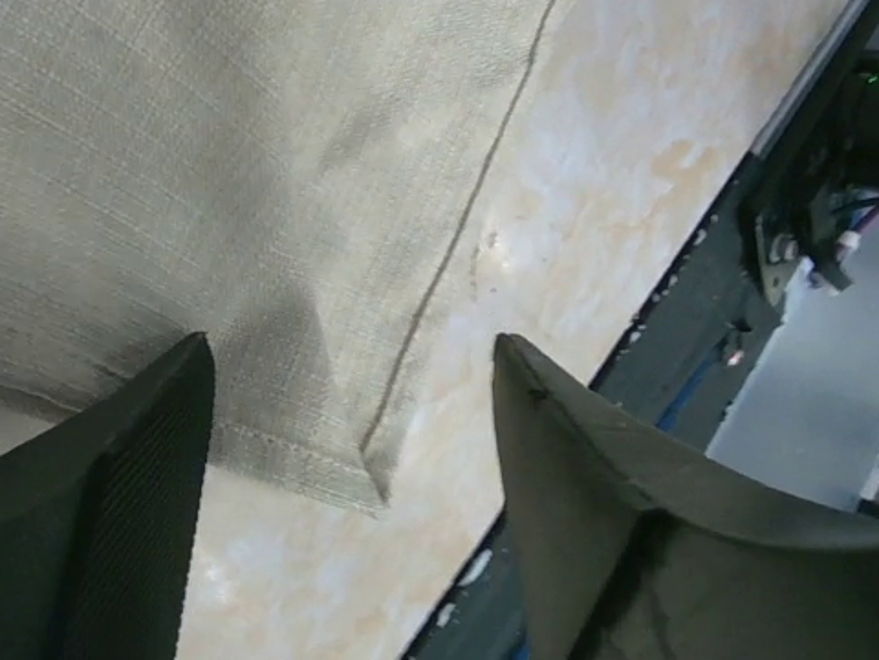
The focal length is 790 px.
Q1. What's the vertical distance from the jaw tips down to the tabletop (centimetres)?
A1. 3.0 cm.

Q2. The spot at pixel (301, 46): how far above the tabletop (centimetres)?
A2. 0.0 cm.

